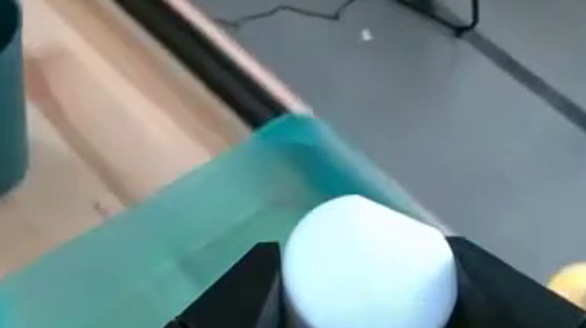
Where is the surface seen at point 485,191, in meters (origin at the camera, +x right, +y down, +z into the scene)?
(0.479, 0.069, 1.525)

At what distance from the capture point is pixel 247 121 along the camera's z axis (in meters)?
0.40

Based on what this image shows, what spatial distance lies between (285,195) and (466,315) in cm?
28.5

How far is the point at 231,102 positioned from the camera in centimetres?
40.9

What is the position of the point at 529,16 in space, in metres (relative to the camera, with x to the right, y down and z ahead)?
(0.779, -0.486, 2.003)

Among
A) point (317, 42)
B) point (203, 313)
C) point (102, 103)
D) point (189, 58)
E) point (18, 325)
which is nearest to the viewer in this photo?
point (203, 313)

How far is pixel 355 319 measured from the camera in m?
0.09

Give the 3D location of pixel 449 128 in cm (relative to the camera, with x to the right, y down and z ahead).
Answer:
(41.6, -9.3, 163.0)

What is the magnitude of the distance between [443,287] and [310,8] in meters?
1.80

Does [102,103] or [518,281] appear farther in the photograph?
[102,103]

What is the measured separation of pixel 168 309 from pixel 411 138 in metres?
1.32

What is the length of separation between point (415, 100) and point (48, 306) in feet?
4.88

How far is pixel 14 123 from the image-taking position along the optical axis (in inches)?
12.22

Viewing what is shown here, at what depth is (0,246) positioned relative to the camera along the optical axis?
1.078 ft

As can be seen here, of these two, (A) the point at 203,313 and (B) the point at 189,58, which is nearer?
(A) the point at 203,313

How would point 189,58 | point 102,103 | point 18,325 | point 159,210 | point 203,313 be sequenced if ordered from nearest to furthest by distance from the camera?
1. point 203,313
2. point 18,325
3. point 159,210
4. point 102,103
5. point 189,58

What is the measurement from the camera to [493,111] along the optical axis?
5.581 feet

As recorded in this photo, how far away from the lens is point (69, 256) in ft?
0.86

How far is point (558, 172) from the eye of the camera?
5.272ft

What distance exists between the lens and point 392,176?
4.917 feet

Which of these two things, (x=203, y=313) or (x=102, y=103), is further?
(x=102, y=103)

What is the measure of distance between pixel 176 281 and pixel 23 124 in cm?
11.6

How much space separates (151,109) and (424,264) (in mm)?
330
